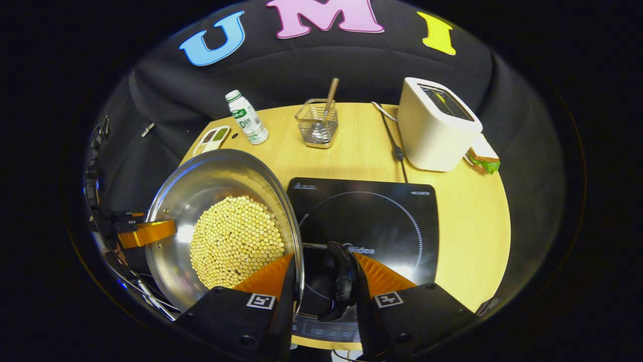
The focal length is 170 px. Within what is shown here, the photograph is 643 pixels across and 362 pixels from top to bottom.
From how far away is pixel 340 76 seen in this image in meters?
0.49

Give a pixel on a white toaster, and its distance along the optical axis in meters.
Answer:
(434, 125), 0.202 meters

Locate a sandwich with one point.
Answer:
(483, 156)

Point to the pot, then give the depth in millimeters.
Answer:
(201, 186), 190 millimeters

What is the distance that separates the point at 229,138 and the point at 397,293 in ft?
2.24

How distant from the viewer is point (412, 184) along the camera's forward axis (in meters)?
0.26

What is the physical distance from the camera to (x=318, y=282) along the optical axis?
0.18 metres

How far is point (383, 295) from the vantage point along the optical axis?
0.06 m

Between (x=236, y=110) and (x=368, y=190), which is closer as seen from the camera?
(x=368, y=190)

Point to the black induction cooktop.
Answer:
[382,216]

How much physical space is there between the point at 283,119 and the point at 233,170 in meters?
0.42

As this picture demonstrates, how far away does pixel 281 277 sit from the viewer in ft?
0.31

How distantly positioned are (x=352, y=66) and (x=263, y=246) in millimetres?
669

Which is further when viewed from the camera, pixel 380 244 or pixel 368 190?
pixel 368 190

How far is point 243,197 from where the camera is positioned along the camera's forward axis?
20.1 cm

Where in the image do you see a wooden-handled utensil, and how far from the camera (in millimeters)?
(331, 94), 338 millimeters

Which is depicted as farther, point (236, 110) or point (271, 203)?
point (236, 110)

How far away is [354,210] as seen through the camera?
0.835 ft

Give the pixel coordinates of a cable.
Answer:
(397,150)

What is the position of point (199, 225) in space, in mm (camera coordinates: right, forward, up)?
(-192, 191, -72)

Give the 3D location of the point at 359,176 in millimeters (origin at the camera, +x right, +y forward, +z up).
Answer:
(81, 346, 20)

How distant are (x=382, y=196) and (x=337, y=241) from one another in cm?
11.2

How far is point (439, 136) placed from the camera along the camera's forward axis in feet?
0.69
